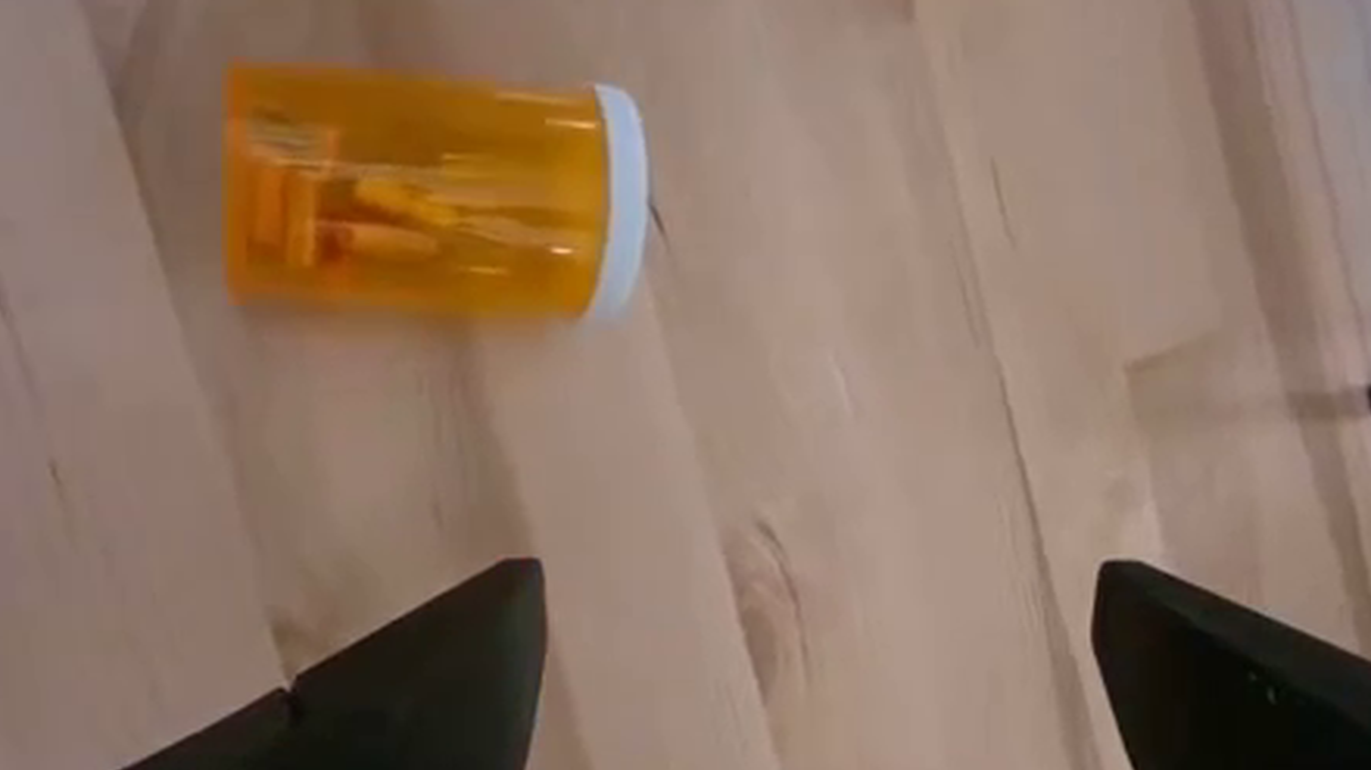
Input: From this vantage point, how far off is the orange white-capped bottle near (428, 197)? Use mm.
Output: 176 mm or so.
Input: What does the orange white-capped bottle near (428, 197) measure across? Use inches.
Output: Around 1.6 in across.
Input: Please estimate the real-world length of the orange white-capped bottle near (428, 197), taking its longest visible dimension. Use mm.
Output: I'd say 70 mm.
